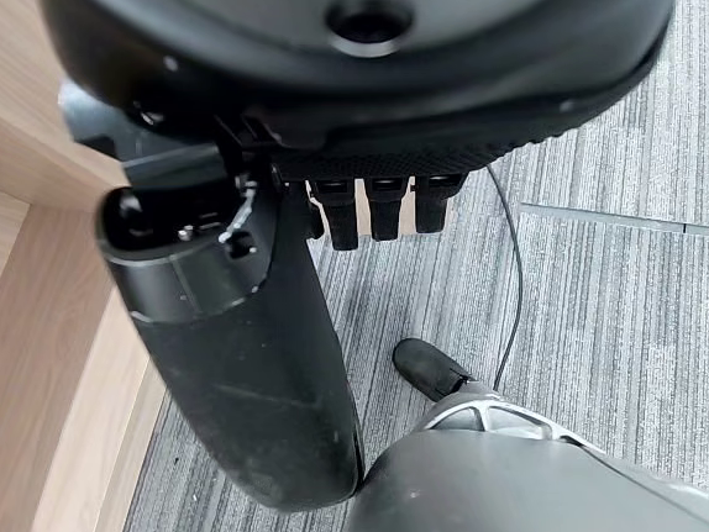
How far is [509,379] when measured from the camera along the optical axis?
1.822 feet

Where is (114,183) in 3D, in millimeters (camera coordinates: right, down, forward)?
(-242, -83, 375)

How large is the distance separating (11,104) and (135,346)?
0.355 metres

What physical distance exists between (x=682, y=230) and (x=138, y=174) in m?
0.753

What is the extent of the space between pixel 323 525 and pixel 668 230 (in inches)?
26.76

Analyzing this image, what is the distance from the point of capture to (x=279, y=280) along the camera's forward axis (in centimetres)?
7.0

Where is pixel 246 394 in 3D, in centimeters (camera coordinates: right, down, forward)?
(-2.2, 2.7, 7.6)

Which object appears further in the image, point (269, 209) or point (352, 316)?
point (352, 316)

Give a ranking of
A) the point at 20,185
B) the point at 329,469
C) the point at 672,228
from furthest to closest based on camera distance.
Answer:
1. the point at 672,228
2. the point at 20,185
3. the point at 329,469

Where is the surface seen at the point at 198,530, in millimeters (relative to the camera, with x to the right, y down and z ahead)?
(-226, 383, 528)

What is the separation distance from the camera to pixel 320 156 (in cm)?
6.3

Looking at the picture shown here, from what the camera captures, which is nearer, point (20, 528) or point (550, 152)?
point (20, 528)

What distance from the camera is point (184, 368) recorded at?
71 mm

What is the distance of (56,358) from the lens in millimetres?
505

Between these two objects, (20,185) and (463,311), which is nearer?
(20,185)

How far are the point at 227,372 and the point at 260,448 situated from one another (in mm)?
24

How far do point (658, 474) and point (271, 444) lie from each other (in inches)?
25.61

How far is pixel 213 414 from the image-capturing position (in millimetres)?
77

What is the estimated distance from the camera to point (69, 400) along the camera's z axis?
49.2cm

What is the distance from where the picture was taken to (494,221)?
0.618 meters

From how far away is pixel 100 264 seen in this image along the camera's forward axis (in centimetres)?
52.9

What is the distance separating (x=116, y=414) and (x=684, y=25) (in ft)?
3.649

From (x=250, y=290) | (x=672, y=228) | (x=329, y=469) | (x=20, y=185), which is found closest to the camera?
(x=250, y=290)
